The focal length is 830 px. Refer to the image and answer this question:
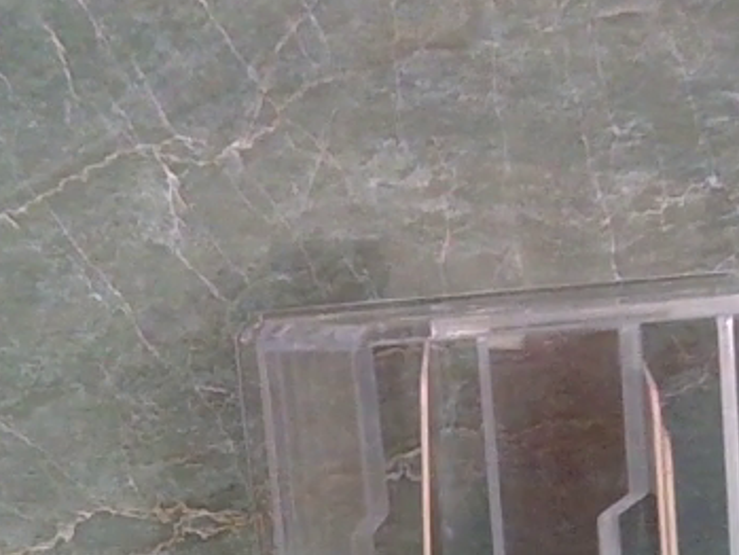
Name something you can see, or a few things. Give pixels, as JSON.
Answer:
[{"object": "clear plastic slotted stand", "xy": [316, 471]}]

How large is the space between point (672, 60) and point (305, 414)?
9.4 cm

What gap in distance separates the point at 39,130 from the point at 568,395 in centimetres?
10.3

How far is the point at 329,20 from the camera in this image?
149 millimetres

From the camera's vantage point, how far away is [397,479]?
5.78 inches

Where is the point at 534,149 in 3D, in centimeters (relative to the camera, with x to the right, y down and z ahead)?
(3.0, -2.3, 15.1)

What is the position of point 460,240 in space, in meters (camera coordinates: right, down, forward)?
(0.017, -0.006, 0.150)

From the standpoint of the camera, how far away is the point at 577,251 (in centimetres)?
15.1

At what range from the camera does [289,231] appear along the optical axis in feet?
0.48

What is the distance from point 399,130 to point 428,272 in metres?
0.03

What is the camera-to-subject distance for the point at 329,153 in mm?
148

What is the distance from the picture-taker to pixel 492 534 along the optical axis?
0.15 m

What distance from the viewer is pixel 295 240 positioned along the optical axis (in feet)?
0.48

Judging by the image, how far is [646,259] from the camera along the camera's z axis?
0.15 meters
